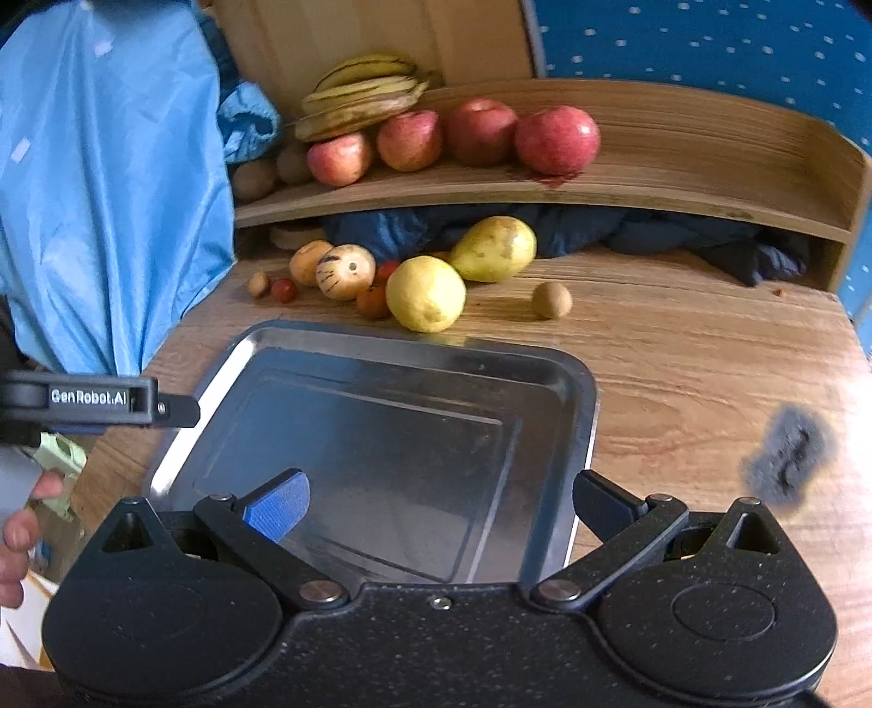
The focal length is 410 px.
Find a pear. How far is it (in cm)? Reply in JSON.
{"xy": [495, 248], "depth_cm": 28.8}
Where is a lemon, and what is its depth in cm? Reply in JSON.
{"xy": [427, 292], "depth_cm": 26.6}
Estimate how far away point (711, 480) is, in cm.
18.3
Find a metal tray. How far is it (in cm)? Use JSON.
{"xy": [586, 392], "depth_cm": 22.4}
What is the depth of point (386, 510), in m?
0.22
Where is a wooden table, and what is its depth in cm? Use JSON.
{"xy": [708, 348], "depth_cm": 23.5}
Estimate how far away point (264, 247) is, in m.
0.47
